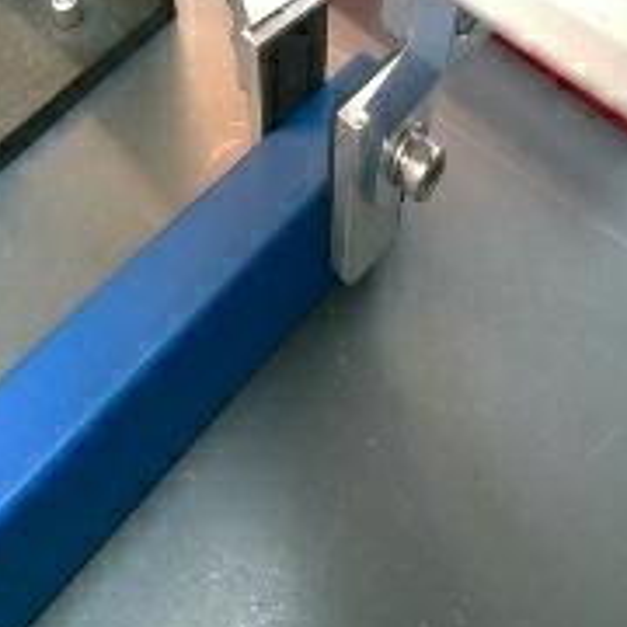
Operator: The spot at pixel <579, 311> to the spot at pixel <364, 311>, how far?
[a] 0.10 meters
[b] 0.04 meters
[c] 0.06 meters
[d] 0.02 meters
Robot: c
Operator: Give me the direct distance from the spot at pixel <485, 78> to the spot at pixel <36, 168>.
[a] 0.15 meters
[b] 0.09 meters
Robot: a
Operator: What's the 3D distance the spot at pixel <256, 444> to the spot at pixel <134, 339>?
Robot: 0.04 meters
